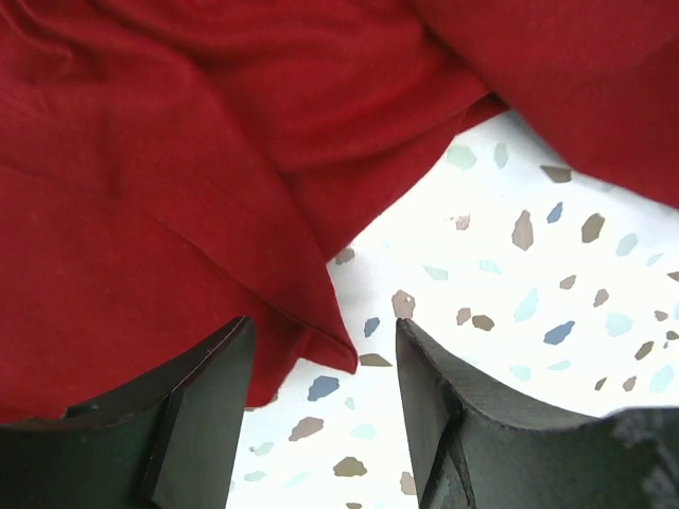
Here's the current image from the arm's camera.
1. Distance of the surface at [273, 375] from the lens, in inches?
roughly 7.7 in
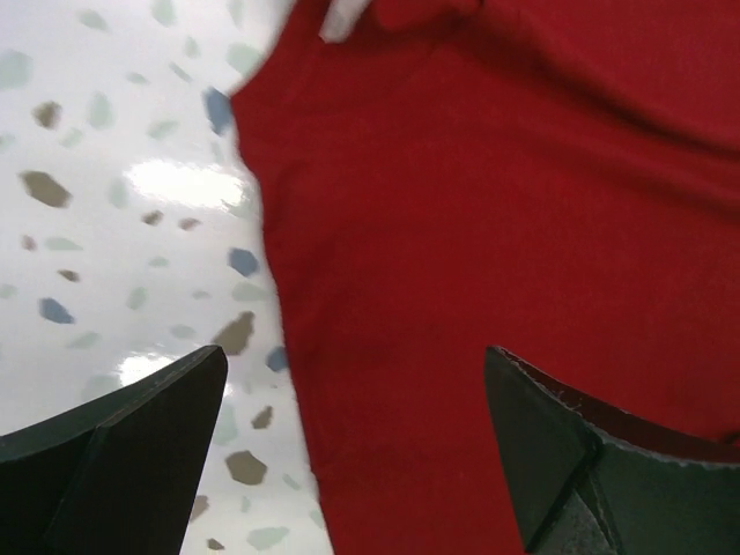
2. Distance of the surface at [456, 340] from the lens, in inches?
roughly 9.5 in
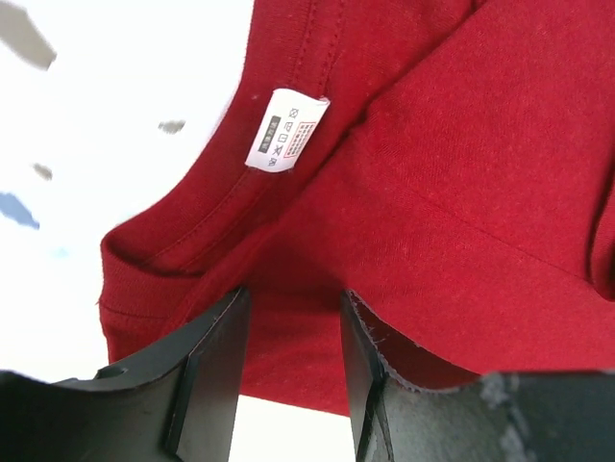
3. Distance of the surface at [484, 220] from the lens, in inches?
roughly 5.9 in
